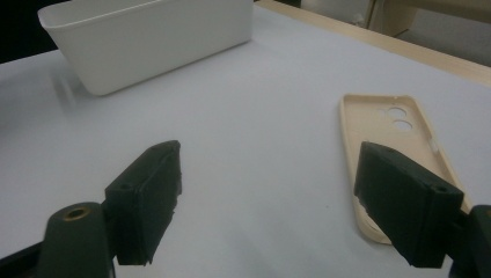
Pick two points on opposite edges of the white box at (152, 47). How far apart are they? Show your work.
Physical size ≈ 22.1 cm
Opposite edges: (58, 47), (229, 47)
Size in pixels = 229 - 58 = 171 px
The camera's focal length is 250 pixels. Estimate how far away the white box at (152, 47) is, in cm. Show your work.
Depth = focal length · physical size / size in pixels = 250 · 22.1 / 171 = 32.3 cm
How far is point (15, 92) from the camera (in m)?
0.350
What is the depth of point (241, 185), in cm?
21.8
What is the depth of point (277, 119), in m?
0.275
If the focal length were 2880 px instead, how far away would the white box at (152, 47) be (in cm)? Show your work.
Depth = focal length · physical size / size in pixels = 2880 · 22.1 / 171 = 372.2 cm
